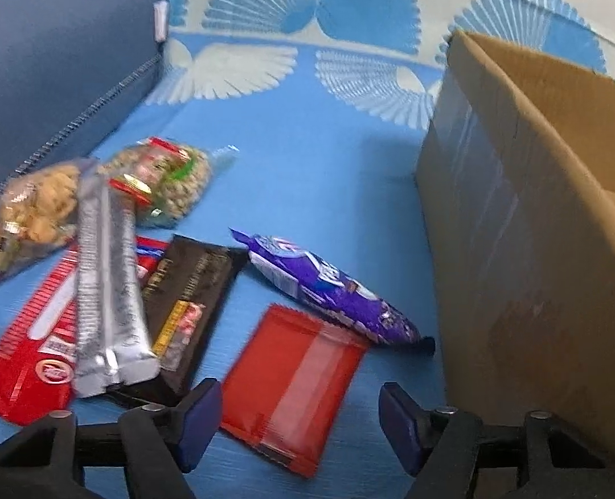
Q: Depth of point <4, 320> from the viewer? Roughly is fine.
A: ~8 inches
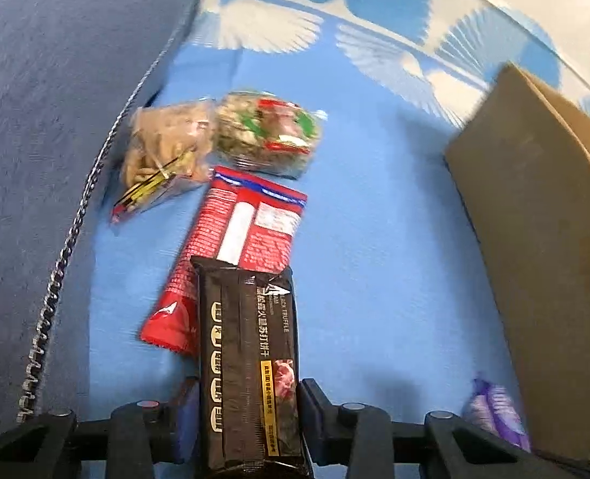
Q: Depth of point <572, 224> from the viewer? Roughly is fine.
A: ~9 inches
